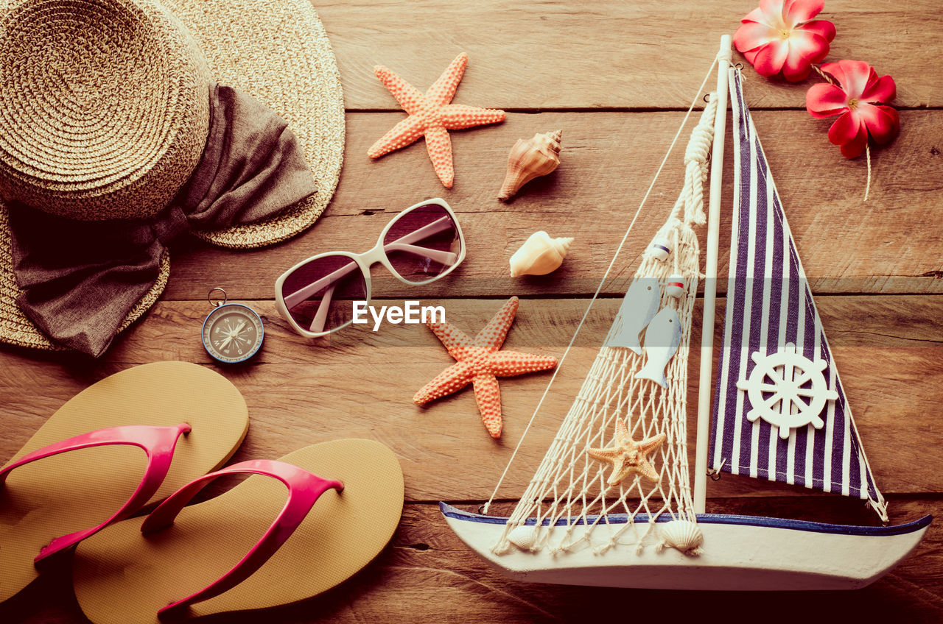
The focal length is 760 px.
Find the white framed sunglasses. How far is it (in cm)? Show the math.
Position in the image: (349, 272)
Edge pixels: (281, 314), (458, 225)
Size in the image = √((458 − 281)² + (314 − 225)²) = 198 px
Real size ≈ 14.7 cm
Depth = focal length × real size ÷ size in the image = 760 × 14.7 ÷ 198 = 56.4 cm
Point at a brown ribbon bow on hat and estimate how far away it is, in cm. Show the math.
Position in the image: (131, 252)
Edge pixels: (26, 312), (292, 134)
Size in the image = √((292 − 26)² + (312 − 134)²) = 320 px
Real size ≈ 23.0 cm
Depth = focal length × real size ÷ size in the image = 760 × 23.0 ÷ 320 = 54.6 cm
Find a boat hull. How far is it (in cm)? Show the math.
Position in the image: (719, 559)
Edge pixels: (458, 536), (903, 555)
Size in the image = √((903 − 458)² + (555 − 536)²) = 445 px
Real size ≈ 27.0 cm
Depth = focal length × real size ÷ size in the image = 760 × 27.0 ÷ 445 = 46.1 cm
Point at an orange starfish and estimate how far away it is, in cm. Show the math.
Position in the image: (481, 365)
Edge pixels: (417, 405), (517, 310)
Size in the image = √((517 − 417)² + (405 − 310)²) = 138 px
Real size ≈ 9.8 cm
Depth = focal length × real size ÷ size in the image = 760 × 9.8 ÷ 138 = 54.0 cm
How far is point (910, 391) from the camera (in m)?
0.551
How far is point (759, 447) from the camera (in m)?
0.509
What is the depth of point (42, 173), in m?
0.491
